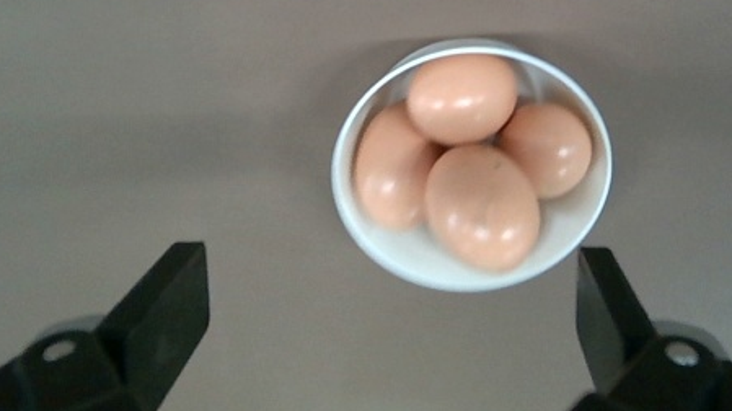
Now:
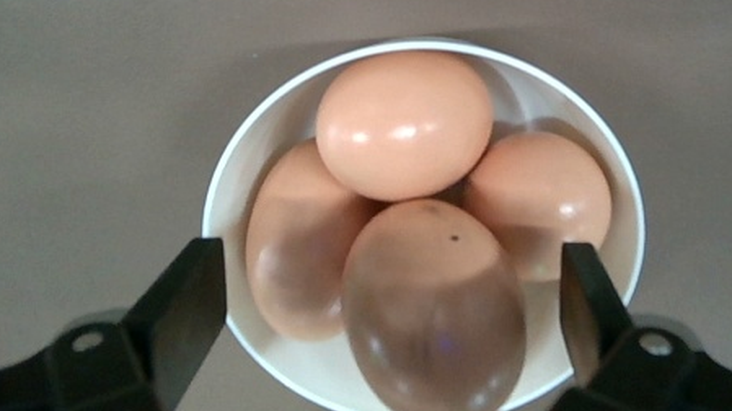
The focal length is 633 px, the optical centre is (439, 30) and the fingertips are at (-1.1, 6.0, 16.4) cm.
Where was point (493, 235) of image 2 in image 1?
[518, 165]
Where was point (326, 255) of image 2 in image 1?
[413, 176]
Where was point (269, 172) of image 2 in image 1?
[369, 124]
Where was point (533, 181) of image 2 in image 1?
[543, 135]
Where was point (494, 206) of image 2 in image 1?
[518, 147]
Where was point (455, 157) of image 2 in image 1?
[494, 118]
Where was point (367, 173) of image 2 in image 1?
[439, 128]
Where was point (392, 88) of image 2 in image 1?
[455, 76]
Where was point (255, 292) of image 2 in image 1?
[364, 198]
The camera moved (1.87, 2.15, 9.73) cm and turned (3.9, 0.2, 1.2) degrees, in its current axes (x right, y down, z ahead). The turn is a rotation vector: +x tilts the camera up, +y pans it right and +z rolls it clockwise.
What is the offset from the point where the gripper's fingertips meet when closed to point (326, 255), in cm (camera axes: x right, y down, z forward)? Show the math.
Same point in image 1: (413, 176)
Lens distortion: small
Without the rotation = (413, 176) rotated by (-3.9, -0.2, -1.2) degrees = (414, 223)
Disparity in x = 414 - 326 = 88 px
Pixels from centre = 414 - 439 = -25 px
Depth = (focal length × move right - pixels from centre × move ahead) / disparity = (633 × 1.87 - (-25) × 9.73) / 88 = (1183.71 - (-243.25)) / 88 = 1426.96 / 88 = 16.2 cm
Right of the camera = (x - centre x) × depth / focal length = (326 - 439) × 16.2 / 633 = -2.9 cm
Down from the camera = (y - centre y) × depth / focal length = (255 - 30) × 16.2 / 633 = 5.8 cm
Offset = (right, down, depth) - fingertips = (-2.9, 5.8, 16.2) - (-1.1, 6.0, 16.4) = (-1.8, -0.2, -0.2) cm
Is that point where the fingertips would close? yes
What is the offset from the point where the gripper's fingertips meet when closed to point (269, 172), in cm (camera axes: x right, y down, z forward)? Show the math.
Same point in image 1: (369, 124)
Lens distortion: small
Without the rotation = (369, 124) rotated by (-3.9, -0.2, -1.2) degrees = (368, 170)
Disparity in x = 368 - 269 = 99 px
Pixels from centre = 368 - 439 = -71 px
Depth = (focal length × move right - pixels from centre × move ahead) / disparity = (633 × 1.87 - (-71) × 9.73) / 99 = (1183.71 - (-690.83)) / 99 = 1874.54 / 99 = 18.9 cm
Right of the camera = (x - centre x) × depth / focal length = (269 - 439) × 18.9 / 633 = -5.1 cm
Down from the camera = (y - centre y) × depth / focal length = (172 - 30) × 18.9 / 633 = 4.2 cm
Offset = (right, down, depth) - fingertips = (-5.1, 4.2, 18.9) - (-1.1, 6.0, 16.4) = (-4.0, -1.8, 2.5) cm
Is that point where the fingertips would close? no
